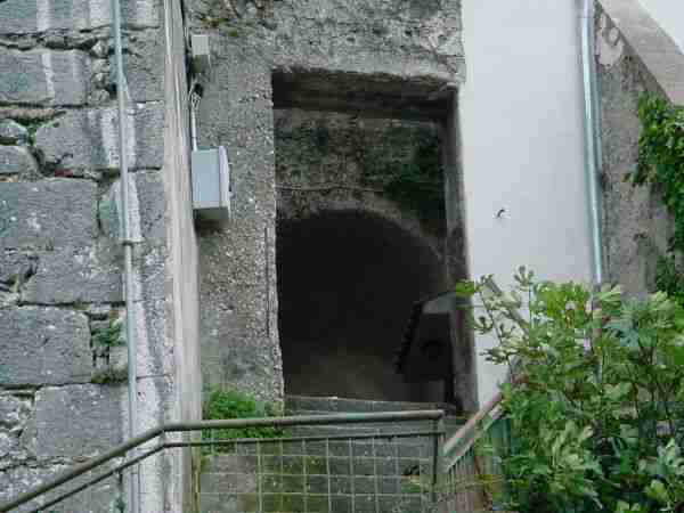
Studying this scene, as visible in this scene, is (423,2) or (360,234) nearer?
(423,2)

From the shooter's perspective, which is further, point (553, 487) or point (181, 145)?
point (181, 145)

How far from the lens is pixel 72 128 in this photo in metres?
5.08

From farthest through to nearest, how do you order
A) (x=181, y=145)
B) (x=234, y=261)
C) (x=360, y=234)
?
1. (x=360, y=234)
2. (x=234, y=261)
3. (x=181, y=145)

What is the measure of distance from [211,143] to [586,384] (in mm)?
3519

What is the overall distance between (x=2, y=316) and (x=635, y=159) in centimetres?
470

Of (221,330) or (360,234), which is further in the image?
(360,234)

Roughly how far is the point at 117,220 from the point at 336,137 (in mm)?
6631

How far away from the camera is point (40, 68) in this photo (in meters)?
5.16

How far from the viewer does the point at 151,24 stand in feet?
17.2

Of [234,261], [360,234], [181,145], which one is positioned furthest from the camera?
[360,234]

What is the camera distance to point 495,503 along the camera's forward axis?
18.0ft

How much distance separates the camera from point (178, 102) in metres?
6.46

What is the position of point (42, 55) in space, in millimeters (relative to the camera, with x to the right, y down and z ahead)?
(-1274, -857, 5180)

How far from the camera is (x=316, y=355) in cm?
1317

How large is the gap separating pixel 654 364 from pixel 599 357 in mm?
245

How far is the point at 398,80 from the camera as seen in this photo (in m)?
8.57

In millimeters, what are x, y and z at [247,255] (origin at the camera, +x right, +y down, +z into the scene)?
(-611, -4, 7898)

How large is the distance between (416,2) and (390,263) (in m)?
4.07

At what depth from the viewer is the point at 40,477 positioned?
4.73 meters

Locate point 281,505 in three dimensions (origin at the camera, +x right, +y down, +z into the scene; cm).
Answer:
(-26, 105, 514)

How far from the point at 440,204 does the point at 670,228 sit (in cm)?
368

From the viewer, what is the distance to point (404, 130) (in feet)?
37.6
